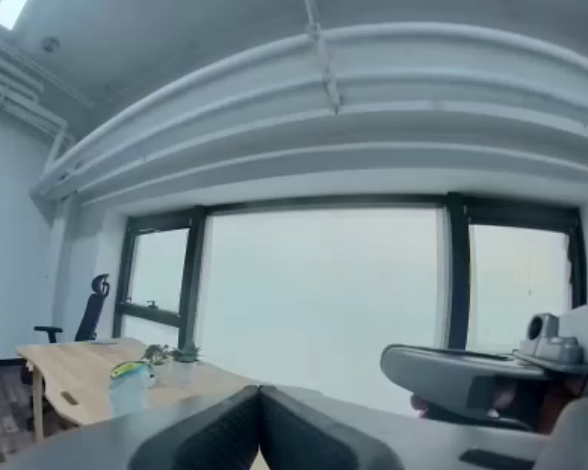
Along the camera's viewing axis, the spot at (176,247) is 171.9 cm out.
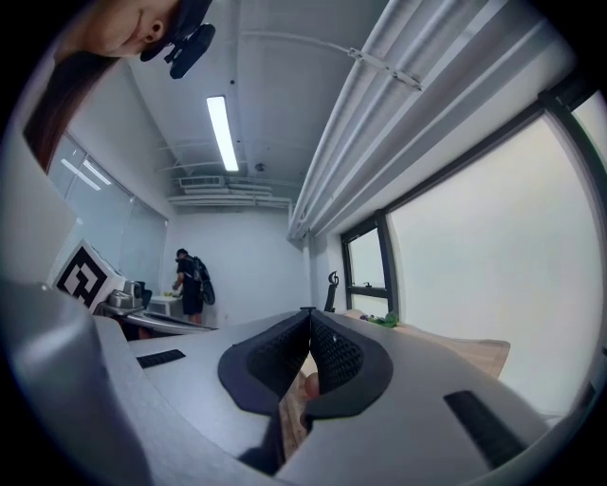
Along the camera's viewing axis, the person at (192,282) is 217.4 cm out.
